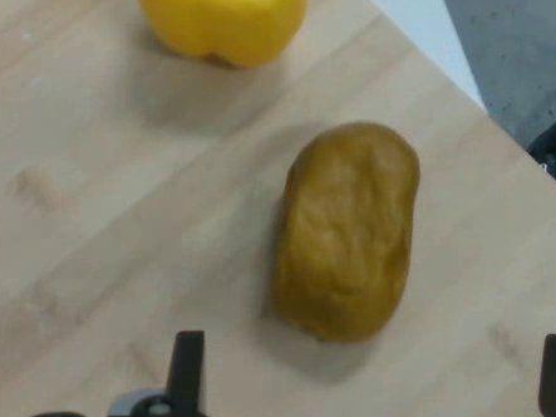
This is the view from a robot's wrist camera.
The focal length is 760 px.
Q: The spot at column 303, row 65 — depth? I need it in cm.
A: 37.3 centimeters.
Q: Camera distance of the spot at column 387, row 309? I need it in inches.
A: 11.7 inches.
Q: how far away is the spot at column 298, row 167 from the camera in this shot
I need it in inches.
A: 12.5 inches.
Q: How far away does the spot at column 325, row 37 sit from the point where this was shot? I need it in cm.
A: 37.9 centimeters.
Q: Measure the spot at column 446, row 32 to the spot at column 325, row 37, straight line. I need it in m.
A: 0.064 meters.
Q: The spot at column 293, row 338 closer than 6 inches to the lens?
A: No.
